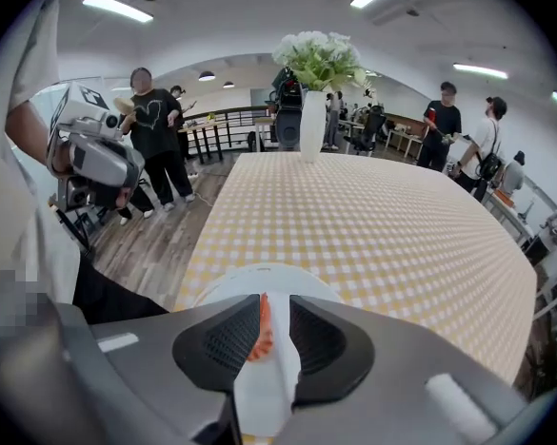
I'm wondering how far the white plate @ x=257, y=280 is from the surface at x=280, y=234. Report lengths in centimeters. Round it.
approximately 8 centimeters
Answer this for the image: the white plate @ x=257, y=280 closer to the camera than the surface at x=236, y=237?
yes
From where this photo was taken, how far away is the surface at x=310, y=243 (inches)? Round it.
approximately 8 inches
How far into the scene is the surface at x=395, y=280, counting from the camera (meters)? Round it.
approximately 0.15 meters
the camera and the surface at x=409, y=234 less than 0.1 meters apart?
no
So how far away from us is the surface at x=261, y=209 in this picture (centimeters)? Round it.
approximately 25 centimeters
